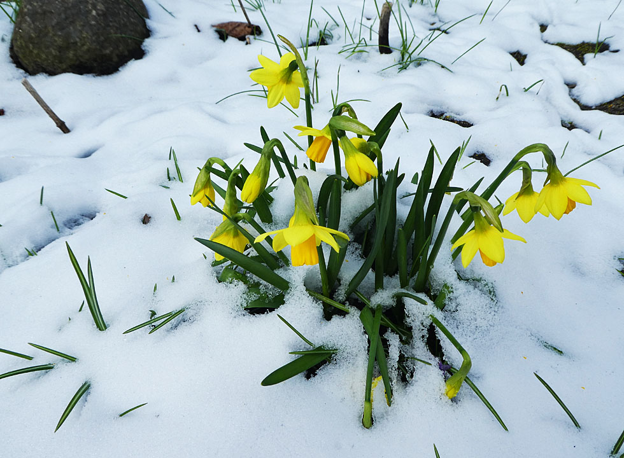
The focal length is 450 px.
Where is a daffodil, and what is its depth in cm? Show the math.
Position in the image: (303, 230)
Opposite edges: (302, 177), (303, 264)
Apparent size = sqrt((303 - 302)**2 + (264 - 177)**2) = 87 px
Actual size ~ 5.0 cm
Depth = focal length * actual size / apparent size = 450 * 5.0 / 87 = 25.9 cm
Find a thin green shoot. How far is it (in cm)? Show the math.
Position in the image: (558, 401)
Opposite edges: (535, 372), (580, 428)
Apparent size = sqrt((580 - 535)**2 + (428 - 372)**2) = 72 px
Actual size ~ 4.3 cm
Depth = focal length * actual size / apparent size = 450 * 4.3 / 72 = 26.9 cm
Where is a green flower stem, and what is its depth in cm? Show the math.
Position in the image: (304, 88)
Opposite edges: (288, 40), (316, 168)
Apparent size = sqrt((316 - 288)**2 + (168 - 40)**2) = 131 px
Actual size ~ 8.8 cm
Depth = focal length * actual size / apparent size = 450 * 8.8 / 131 = 30.2 cm
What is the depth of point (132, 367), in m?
0.305
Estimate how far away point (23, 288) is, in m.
0.366
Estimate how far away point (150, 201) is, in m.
0.439
